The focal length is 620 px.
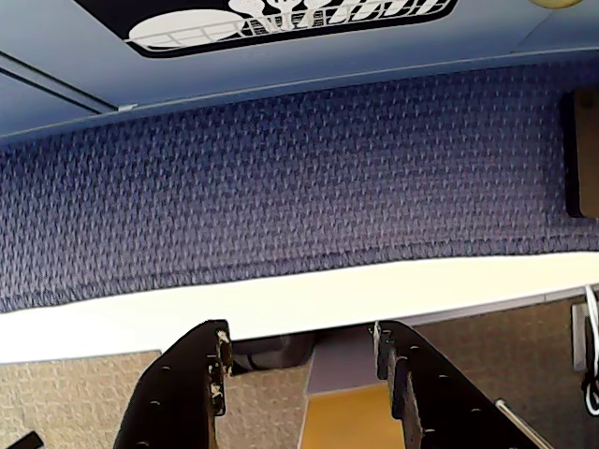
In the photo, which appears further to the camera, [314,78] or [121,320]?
[121,320]

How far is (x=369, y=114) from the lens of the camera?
307 mm

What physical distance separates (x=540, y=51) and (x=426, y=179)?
84 mm

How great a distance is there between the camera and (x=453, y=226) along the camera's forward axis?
31.3cm

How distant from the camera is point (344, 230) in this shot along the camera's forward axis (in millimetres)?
313

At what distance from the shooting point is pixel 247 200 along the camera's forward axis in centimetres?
31.2

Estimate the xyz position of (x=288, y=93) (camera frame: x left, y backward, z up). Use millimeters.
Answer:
(16, -303, 64)

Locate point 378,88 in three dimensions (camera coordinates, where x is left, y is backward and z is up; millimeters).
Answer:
(-29, -306, 67)

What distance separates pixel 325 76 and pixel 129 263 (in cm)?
14.0

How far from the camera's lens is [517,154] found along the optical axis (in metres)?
0.308

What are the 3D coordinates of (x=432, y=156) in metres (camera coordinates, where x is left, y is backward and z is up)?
(-0.056, -0.309, 0.033)

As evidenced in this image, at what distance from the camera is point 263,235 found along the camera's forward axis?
31.4 centimetres

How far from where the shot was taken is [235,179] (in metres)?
0.311

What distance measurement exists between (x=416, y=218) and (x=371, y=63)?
0.083 metres

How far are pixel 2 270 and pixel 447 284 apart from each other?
0.252 m

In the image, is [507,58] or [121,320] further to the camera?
[121,320]

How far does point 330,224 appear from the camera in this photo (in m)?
0.313

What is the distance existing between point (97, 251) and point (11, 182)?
59 mm

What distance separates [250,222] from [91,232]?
8.5cm

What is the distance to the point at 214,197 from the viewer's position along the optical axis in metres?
0.312
